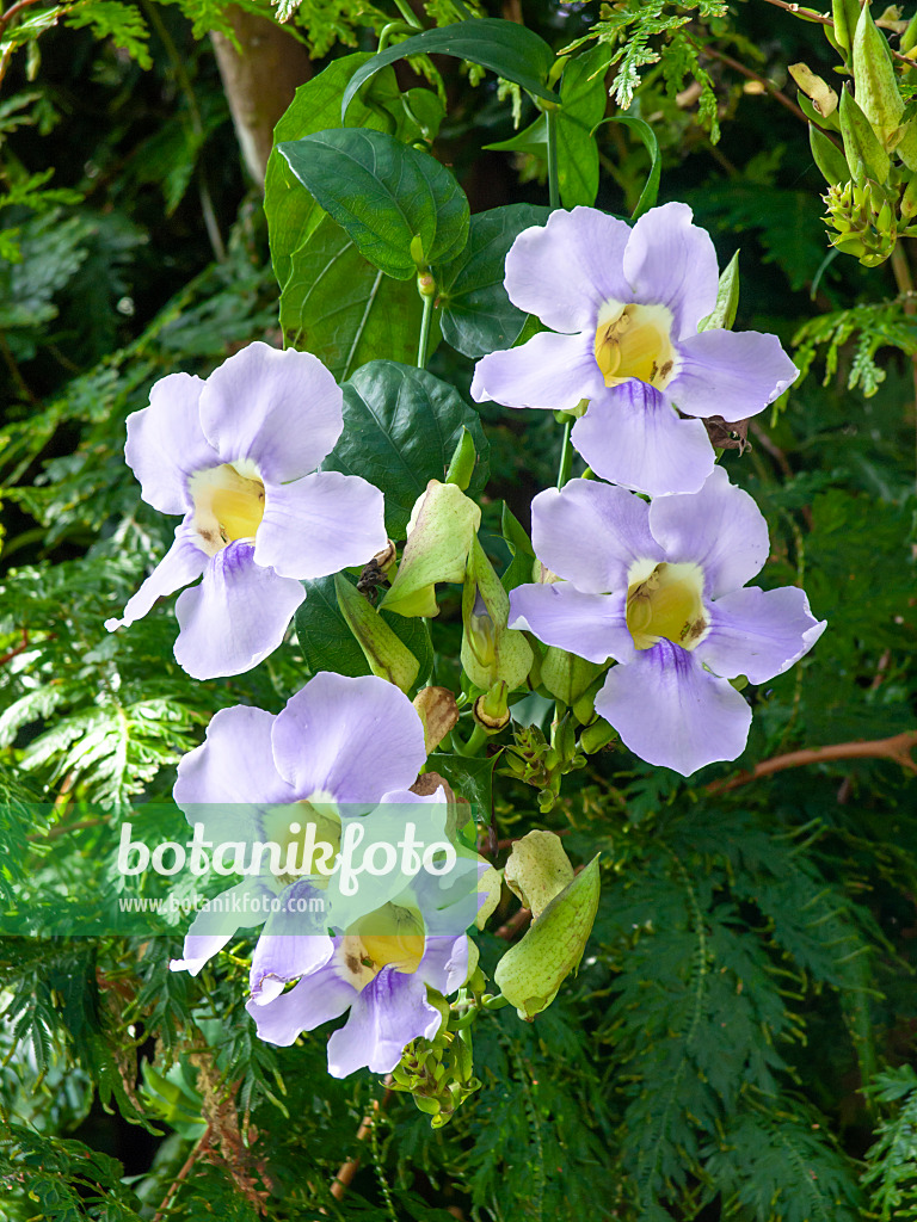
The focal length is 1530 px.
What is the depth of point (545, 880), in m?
0.35
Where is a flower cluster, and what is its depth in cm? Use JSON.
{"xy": [578, 608], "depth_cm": 32.2}
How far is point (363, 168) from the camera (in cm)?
37.4
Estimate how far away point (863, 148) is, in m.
0.33
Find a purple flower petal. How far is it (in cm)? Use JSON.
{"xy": [349, 739], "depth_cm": 31.2}
